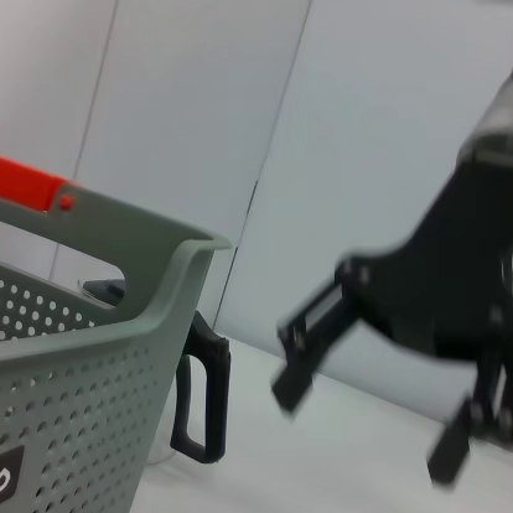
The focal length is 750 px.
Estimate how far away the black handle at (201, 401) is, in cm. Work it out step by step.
Real size ≈ 9.7 cm
Edge pixels: (196, 459), (208, 326)
Apparent size = √((208 - 196)² + (459 - 326)²) = 134 px
Distance = focal length × real size / apparent size = 750 × 9.7 / 134 = 54.3 cm
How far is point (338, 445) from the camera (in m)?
0.707
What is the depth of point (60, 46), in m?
0.594
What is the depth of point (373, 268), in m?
0.405
